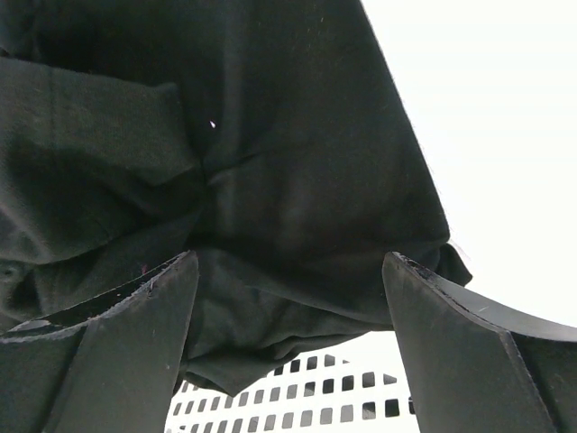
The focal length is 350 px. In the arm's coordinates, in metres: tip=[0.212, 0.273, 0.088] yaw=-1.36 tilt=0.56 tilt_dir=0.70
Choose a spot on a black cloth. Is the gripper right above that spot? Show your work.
Black cloth: at (235, 131)
Spot straight below the gripper: (301, 239)
Gap right in the picture ~ -0.030 m
Gap up in the picture ~ 0.049 m
Picture right, in the arm's axes = (cos(yaw), sin(yaw)) = (cos(-1.36), sin(-1.36)) = (0.209, -0.978)
Picture up, in the arm's axes = (-sin(yaw), cos(yaw)) = (0.978, 0.209)
Move = gap right * picture right + gap up * picture up = -0.030 * (0.209, -0.978) + 0.049 * (0.978, 0.209) = (0.042, 0.040) m
Goal = tip + move = (0.212, 0.273) + (0.042, 0.040) = (0.254, 0.313) m
Distance to move = sqrt(0.042**2 + 0.040**2) = 0.058 m
Lined up (within 0.02 m)? 0.058 >= 0.02, so no
